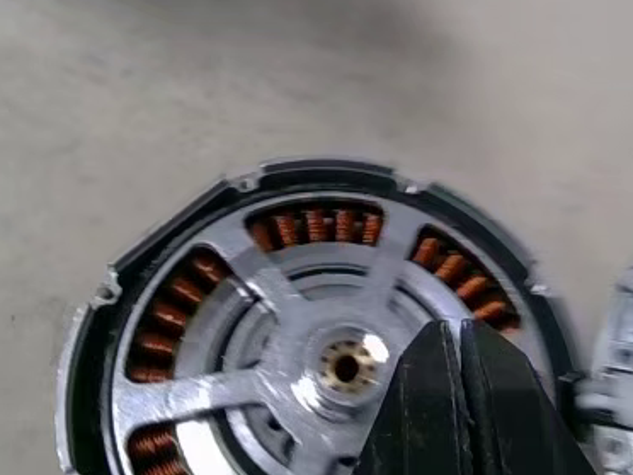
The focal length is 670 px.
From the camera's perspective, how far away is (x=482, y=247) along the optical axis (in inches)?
4.37

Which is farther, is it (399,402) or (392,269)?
(392,269)

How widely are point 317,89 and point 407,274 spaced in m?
0.08

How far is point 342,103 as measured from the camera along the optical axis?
16.9 cm

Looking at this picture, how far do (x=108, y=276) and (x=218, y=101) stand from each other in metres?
0.07

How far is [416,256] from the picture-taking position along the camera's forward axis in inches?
4.38

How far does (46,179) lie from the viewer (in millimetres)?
153

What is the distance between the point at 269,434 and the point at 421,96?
10.2 cm

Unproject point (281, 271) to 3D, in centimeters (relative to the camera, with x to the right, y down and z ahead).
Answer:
(-0.5, 0.6, 11.0)

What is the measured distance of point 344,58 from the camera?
174 millimetres

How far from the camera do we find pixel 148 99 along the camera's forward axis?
16.4 cm

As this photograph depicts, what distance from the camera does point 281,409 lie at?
0.10 metres

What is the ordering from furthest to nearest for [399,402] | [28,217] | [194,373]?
1. [28,217]
2. [194,373]
3. [399,402]

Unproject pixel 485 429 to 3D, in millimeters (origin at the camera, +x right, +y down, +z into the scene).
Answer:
(18, 21, 71)

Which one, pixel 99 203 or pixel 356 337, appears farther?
pixel 99 203

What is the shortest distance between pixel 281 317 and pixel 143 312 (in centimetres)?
2.1

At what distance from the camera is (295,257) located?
4.37 inches

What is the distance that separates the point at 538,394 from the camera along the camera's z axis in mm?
75

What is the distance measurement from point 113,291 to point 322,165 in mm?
40

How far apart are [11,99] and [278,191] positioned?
8.1 cm

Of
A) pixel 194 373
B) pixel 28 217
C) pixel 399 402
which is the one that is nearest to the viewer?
pixel 399 402

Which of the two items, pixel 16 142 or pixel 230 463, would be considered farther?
pixel 16 142

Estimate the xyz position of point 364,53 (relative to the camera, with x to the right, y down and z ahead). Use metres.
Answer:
(0.013, -0.048, 0.175)
